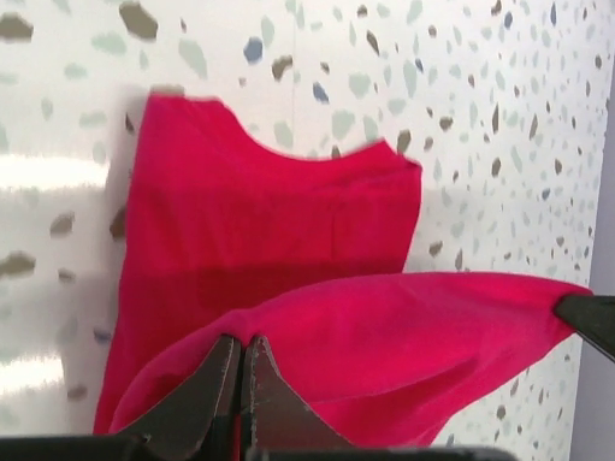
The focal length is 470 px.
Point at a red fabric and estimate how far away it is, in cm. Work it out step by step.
Position in the image: (253, 241)
Edges: (124, 261), (568, 328)
Span in the image = √((568 − 124)² + (328 − 261)²) = 449 px
True span ≈ 24.9 cm
Distance from the camera = focal length × true span / span in the image = 470 × 24.9 / 449 = 26.1 cm
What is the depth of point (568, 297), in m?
0.260
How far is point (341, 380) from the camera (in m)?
0.188
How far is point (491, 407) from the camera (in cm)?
50.4
